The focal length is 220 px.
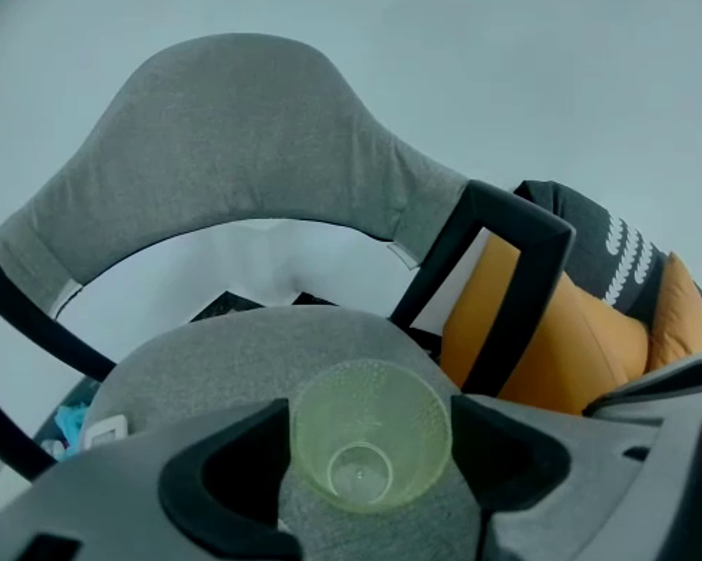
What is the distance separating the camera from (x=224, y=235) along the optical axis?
25.56 inches

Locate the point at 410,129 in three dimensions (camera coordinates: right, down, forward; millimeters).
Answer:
(124, -337, 418)

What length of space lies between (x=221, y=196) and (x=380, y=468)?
1.184 ft

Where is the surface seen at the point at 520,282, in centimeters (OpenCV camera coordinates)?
(13.7, 0.0, 14.5)

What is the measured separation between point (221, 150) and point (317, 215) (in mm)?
157

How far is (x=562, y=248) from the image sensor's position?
113 millimetres

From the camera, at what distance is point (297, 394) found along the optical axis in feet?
0.625

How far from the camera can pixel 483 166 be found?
15.82 inches

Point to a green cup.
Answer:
[368,432]

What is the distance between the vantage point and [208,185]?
0.842 ft

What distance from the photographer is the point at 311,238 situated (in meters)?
0.667

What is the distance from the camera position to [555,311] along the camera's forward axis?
17.7 centimetres

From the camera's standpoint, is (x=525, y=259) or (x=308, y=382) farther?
(x=308, y=382)

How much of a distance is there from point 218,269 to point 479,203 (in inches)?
32.57

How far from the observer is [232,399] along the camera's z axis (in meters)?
0.178

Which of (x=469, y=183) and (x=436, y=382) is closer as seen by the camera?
(x=469, y=183)

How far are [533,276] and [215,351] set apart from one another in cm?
32.3

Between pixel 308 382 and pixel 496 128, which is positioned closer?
pixel 308 382
